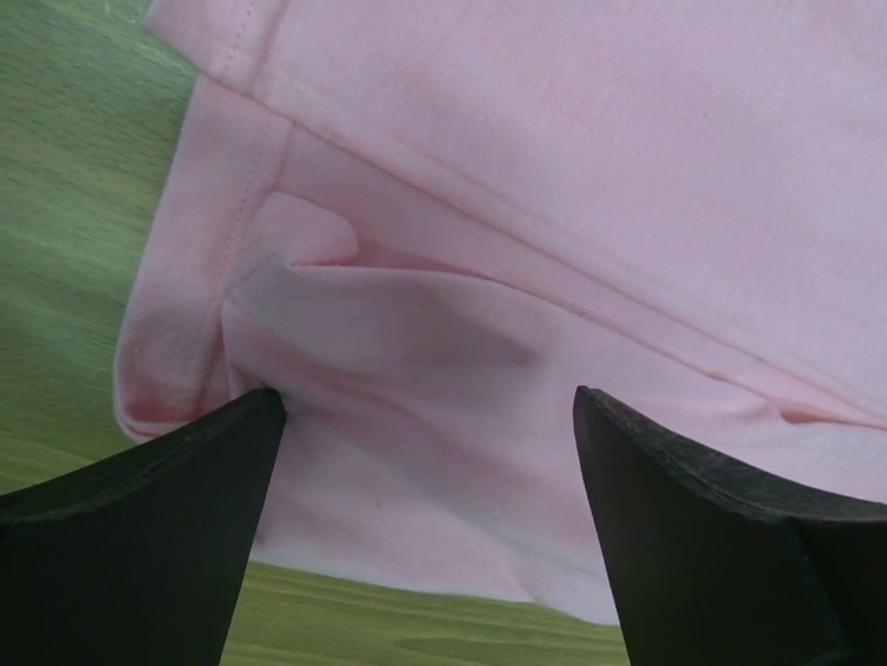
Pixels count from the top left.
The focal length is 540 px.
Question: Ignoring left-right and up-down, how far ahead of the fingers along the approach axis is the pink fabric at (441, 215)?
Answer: 3.7 cm

